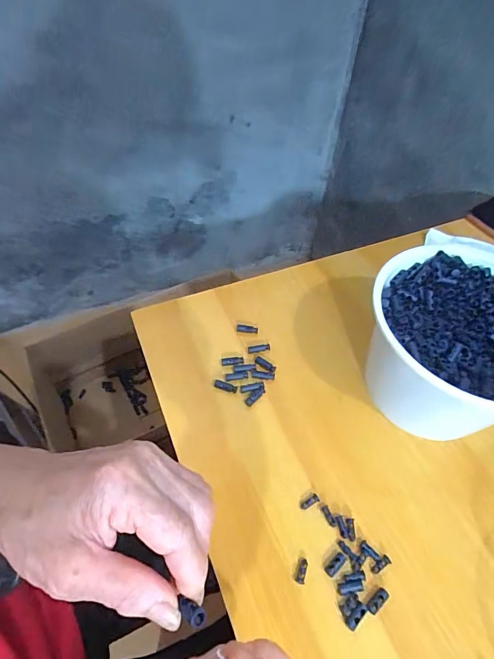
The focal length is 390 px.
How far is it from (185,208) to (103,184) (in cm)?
20.6

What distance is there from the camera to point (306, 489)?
0.335m

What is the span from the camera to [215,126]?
0.854m

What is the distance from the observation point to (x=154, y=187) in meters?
0.886

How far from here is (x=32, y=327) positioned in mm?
1014

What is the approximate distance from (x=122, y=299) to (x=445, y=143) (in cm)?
89.8

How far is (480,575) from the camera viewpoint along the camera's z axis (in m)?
0.302

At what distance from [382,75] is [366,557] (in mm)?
887

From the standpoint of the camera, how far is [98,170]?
2.573 feet

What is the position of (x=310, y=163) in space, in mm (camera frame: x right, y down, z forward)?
(156, -408, 957)

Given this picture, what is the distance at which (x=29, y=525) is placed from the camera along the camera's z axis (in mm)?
178

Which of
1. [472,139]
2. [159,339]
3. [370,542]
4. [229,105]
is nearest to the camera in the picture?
[370,542]

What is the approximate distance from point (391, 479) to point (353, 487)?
38 mm

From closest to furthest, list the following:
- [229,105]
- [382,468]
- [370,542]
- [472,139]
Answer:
[370,542], [382,468], [229,105], [472,139]

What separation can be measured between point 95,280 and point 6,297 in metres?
0.209

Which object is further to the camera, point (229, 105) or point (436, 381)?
point (229, 105)

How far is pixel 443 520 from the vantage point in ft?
1.076

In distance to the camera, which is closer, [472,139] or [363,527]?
[363,527]

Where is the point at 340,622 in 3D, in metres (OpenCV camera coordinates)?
(0.067, 0.210, 0.278)

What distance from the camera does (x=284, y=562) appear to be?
301mm

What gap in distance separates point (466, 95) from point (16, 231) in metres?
0.998

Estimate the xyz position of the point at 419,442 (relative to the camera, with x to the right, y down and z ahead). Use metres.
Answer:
(0.164, 0.107, 0.368)

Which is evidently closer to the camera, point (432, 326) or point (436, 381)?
point (436, 381)
